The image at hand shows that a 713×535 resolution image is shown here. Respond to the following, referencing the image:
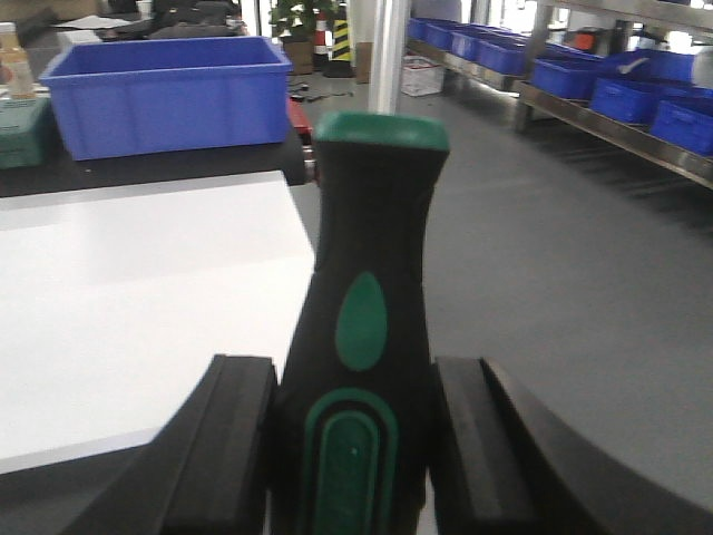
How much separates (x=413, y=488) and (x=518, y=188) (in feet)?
9.79

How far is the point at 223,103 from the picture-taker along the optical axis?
1145 mm

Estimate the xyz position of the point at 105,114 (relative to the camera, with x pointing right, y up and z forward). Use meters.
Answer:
(-0.492, 0.266, 1.097)

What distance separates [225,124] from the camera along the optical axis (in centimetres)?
116.9

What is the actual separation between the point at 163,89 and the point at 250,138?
19.7 cm

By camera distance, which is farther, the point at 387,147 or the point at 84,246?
the point at 84,246

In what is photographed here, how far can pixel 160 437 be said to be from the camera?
92mm

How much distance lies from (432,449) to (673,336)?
6.802ft

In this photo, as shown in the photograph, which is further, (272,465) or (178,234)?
(178,234)

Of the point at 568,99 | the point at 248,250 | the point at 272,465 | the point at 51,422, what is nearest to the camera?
the point at 272,465

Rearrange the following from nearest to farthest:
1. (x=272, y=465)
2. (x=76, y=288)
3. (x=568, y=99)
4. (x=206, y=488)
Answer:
(x=206, y=488) → (x=272, y=465) → (x=76, y=288) → (x=568, y=99)

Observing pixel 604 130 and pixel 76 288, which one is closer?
pixel 76 288

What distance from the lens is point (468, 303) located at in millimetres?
2033

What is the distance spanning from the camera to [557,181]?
3.02 meters

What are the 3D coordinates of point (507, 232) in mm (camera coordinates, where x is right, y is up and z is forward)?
(693, 76, 2517)

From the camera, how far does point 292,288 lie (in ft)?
2.65

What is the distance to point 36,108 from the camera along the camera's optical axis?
3.931 feet

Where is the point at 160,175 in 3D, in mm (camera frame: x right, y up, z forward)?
(-400, 151, 1142)

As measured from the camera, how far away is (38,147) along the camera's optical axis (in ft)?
3.61

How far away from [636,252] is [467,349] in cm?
103.5

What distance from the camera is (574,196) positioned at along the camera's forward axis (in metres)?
2.85

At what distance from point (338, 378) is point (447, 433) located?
0.067 ft
